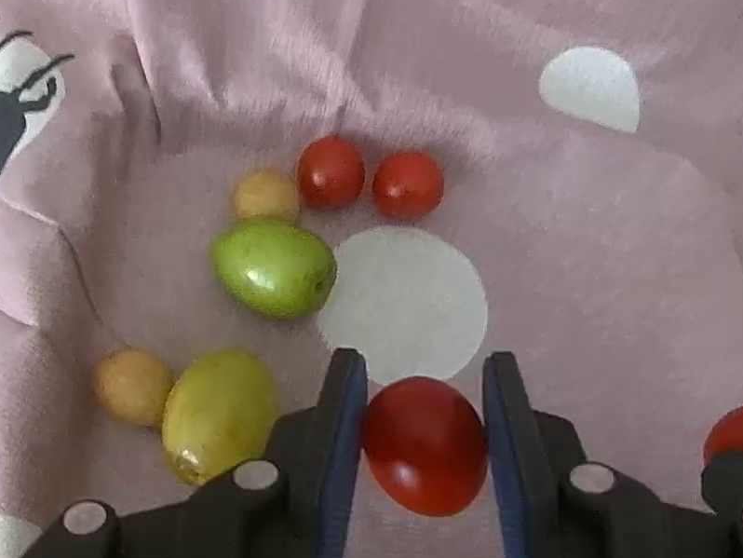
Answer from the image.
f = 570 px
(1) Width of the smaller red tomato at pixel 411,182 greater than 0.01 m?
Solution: yes
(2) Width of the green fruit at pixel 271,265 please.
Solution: Maybe 0.043 m.
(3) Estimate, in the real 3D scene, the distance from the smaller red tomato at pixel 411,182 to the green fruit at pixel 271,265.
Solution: Roughly 0.072 m.
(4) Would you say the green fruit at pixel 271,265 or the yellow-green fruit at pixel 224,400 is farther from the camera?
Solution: It's the green fruit.
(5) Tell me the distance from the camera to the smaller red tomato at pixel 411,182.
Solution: Roughly 0.229 m from the viewpoint.
